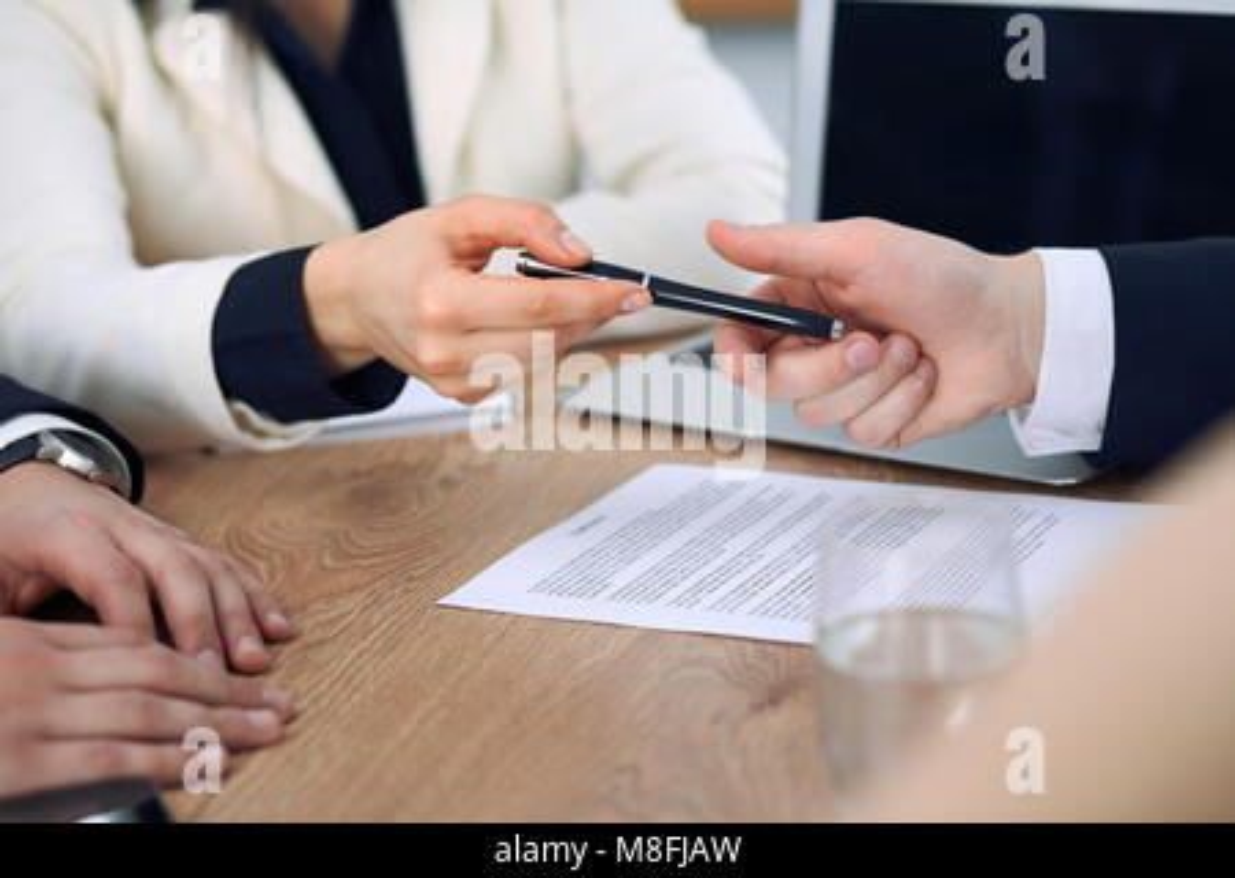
What does the black pen @ <692, 297> measure across, in centimetres? Just the number.
Answer: 1.0
What does the drinking glass @ <909, 626> measure across, in centimetres? Just the number.
Answer: 6.3
If you measured the longest edge of the black pen @ <692, 297> and of the paper on table @ <747, 555>, which would be greater?
Answer: paper on table
Whats the length of the drinking glass @ <909, 626>
Report lengths in centimetres. Just the number.
Answer: 10.3
